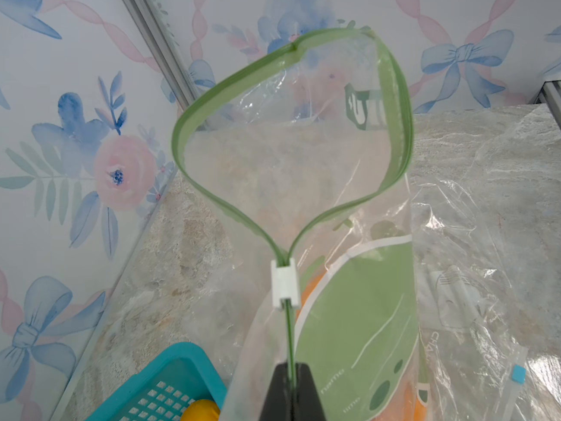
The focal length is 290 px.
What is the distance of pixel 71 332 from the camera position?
0.448m

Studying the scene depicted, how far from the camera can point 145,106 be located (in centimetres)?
58.3

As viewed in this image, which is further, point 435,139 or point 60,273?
point 435,139

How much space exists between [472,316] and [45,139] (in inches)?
23.58

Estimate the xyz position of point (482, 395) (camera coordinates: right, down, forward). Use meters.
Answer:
(0.215, 0.184, 0.297)

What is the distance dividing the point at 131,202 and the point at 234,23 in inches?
14.59

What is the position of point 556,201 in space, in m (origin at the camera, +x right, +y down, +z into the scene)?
(0.392, -0.012, 0.393)

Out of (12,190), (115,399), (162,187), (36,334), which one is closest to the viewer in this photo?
(115,399)

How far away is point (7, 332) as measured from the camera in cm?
37.4

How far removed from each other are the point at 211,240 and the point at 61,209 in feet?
0.713

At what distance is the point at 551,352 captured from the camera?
0.302m

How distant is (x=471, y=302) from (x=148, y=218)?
561mm

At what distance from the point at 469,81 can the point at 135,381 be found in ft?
2.273

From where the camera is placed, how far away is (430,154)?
49.4 centimetres

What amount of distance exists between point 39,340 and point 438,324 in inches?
20.65

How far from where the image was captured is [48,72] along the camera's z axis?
41.7 cm

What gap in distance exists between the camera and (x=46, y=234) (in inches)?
16.40

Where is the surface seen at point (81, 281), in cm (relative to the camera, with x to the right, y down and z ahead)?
(-30.6, 10.2, 46.2)

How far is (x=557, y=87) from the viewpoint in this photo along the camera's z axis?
51.6 cm

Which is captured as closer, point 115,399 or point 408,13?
point 115,399

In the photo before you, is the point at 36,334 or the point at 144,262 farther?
the point at 144,262

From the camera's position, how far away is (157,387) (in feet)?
0.987

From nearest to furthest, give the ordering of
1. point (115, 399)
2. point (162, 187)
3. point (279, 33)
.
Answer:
point (115, 399)
point (279, 33)
point (162, 187)
